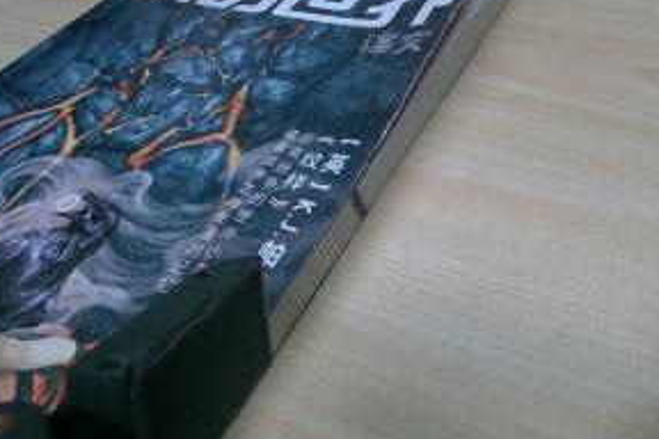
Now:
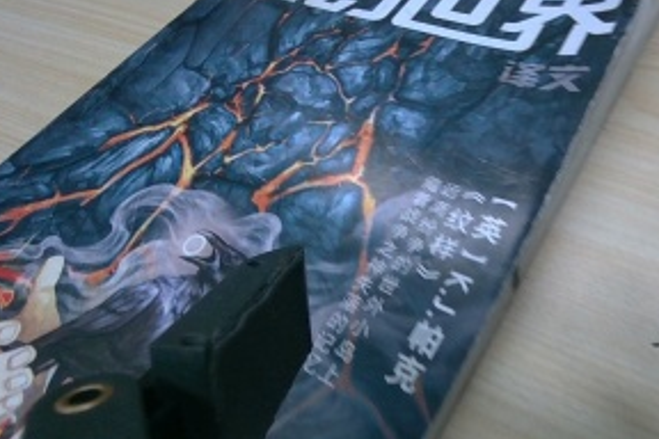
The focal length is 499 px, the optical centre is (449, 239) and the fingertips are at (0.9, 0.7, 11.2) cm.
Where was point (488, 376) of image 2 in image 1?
[334, 289]
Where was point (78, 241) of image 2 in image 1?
out of view
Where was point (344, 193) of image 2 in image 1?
[213, 148]
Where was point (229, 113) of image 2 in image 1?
[115, 94]
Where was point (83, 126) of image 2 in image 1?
out of view
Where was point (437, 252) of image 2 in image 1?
[288, 186]
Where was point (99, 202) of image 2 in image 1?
out of view
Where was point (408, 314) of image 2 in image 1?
[257, 236]
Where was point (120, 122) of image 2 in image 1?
[7, 108]
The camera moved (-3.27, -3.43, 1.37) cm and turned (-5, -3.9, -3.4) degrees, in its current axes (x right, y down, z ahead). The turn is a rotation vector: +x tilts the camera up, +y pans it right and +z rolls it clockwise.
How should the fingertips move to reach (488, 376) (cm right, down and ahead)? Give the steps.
Match in image 1: (334, 289)
Lens distortion: small
Corrected for the turn = (334, 289) rotated by (5, 3.9, 3.4) degrees = (368, 239)
Parallax in y = 239 − 376 = -137 px
Pixels from centre = 239 − 239 = 0 px
Depth = (focal length × move down − pixels from centre × move ahead) / parallax = (499 × (-3.43) − 0 × 1.37) / (-137) = (-1711.57 − 0) / (-137) = -1711.57 / (-137) = 12.5 cm
Right of the camera = (x − centre x) × depth / focal length = (488 − 449) × 12.5 / 499 = 1.0 cm
Down from the camera = (y − centre y) × depth / focal length = (376 − 239) × 12.5 / 499 = 3.4 cm
Offset = (right, down, depth) − fingertips = (1.0, 3.4, 12.5) − (0.9, 0.7, 11.2) = (0.1, 2.7, 1.3) cm
Would closing now pinch that exact spot? no
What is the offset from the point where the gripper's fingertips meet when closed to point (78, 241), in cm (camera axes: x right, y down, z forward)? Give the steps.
Match in image 1: out of view, so can't triangulate
Estimated depth ≈ 15.8 cm
Right of the camera ≈ -11.9 cm
Down from the camera ≈ 0.1 cm
Offset = (right, down, depth) − fingertips = (-11.9, 0.1, 15.8) − (0.9, 0.7, 11.2) = (-12.8, -0.6, 4.6) cm
Would closing now pinch that exact spot? no
